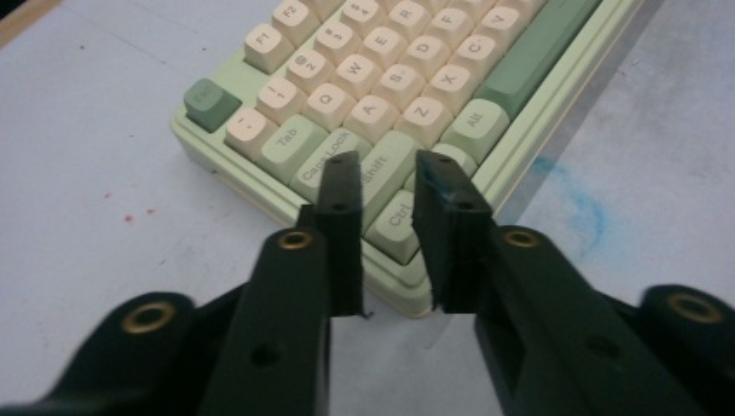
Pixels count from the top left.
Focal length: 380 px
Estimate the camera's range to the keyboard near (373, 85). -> 15.9 centimeters.
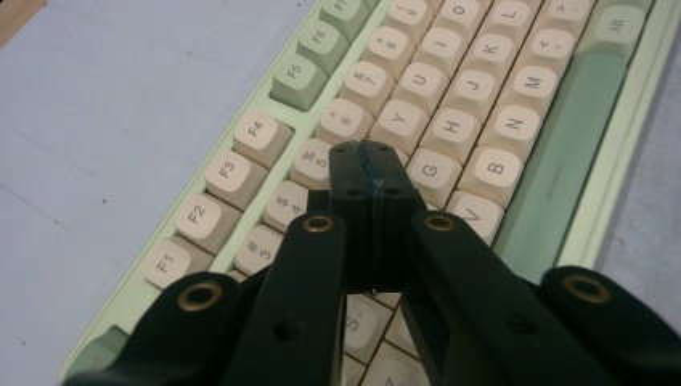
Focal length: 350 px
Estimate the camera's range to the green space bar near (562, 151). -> 11.6 centimeters.
